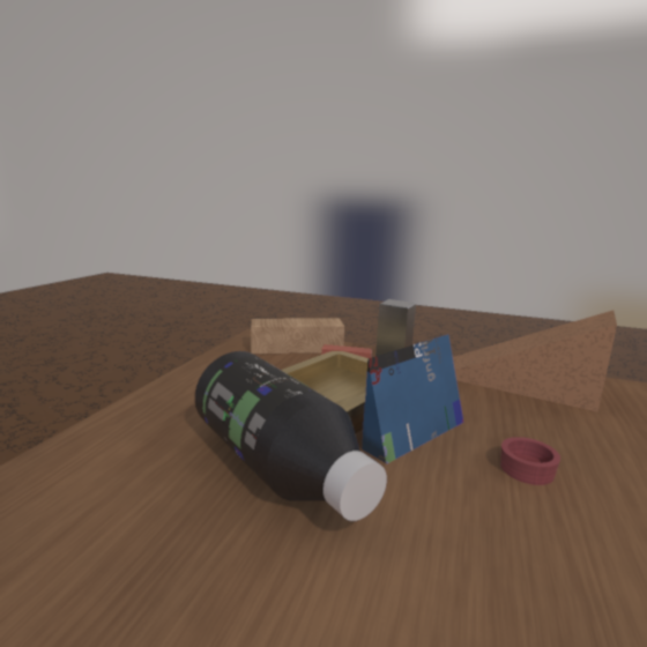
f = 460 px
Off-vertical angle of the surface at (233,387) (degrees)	48
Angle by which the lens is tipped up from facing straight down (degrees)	74
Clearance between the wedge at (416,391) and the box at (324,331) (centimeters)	16
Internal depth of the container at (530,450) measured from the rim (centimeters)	1
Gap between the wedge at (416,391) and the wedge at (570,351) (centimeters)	8
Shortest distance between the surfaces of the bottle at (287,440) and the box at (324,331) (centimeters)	14
